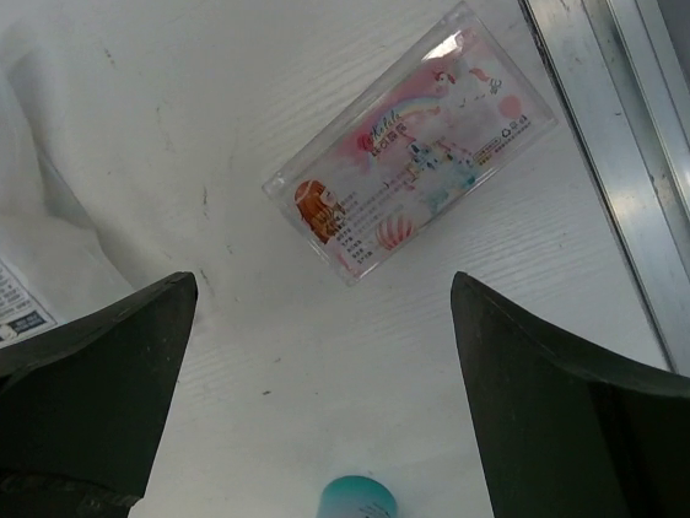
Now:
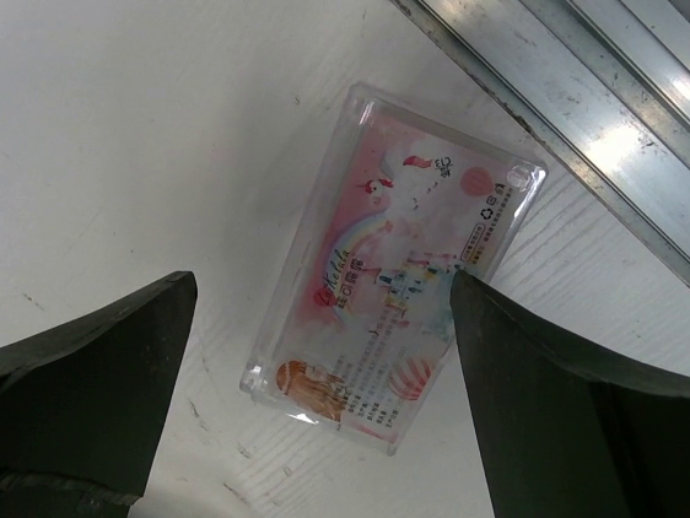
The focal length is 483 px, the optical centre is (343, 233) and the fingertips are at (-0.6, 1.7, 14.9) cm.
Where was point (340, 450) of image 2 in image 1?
[312, 268]
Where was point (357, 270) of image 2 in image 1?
[399, 133]
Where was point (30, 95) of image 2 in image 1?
out of view
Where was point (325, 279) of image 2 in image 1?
[374, 129]
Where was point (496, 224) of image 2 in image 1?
[508, 143]
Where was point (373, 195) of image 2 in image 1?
[438, 83]
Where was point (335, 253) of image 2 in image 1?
[391, 113]
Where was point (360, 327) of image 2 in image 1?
[379, 176]
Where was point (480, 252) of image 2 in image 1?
[488, 158]
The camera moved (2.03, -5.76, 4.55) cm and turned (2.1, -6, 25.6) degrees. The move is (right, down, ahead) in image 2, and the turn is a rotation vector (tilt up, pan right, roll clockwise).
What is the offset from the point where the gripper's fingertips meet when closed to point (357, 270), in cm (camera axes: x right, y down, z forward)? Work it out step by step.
Same point in image 1: (399, 133)
Lens distortion: small
Without the rotation = (399, 133) rotated by (-2.1, 6, -25.6) degrees = (403, 124)
Disparity in y = 124 - 270 = -146 px
Pixels from centre = 124 - 233 = -109 px
Depth = (focal length * move down - pixels from centre * move ahead) / disparity = (483 * (-5.76) - (-109) * 4.55) / (-146) = (-2782.08 - (-495.95)) / (-146) = -2286.13 / (-146) = 15.7 cm
Right of the camera = (x - centre x) * depth / focal length = (357 - 343) * 15.7 / 483 = 0.5 cm
Down from the camera = (y - centre y) * depth / focal length = (270 - 233) * 15.7 / 483 = 1.2 cm
From the fingertips = (right, down, depth) - fingertips = (0.5, 1.2, 15.7) - (-0.6, 1.7, 14.9) = (1.1, -0.5, 0.8) cm
Between the fingers? maybe
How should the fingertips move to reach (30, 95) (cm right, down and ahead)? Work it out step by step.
Same point in image 1: out of view, so can't triangulate
Depth ~ 16.3 cm
Right of the camera = (x - centre x) * depth / focal length = (30 - 343) * 16.3 / 483 = -10.6 cm
Down from the camera = (y - centre y) * depth / focal length = (95 - 233) * 16.3 / 483 = -4.7 cm
From the fingertips = (right, down, depth) - fingertips = (-10.6, -4.7, 16.3) - (-0.6, 1.7, 14.9) = (-10.0, -6.4, 1.4) cm
Between the fingers? no
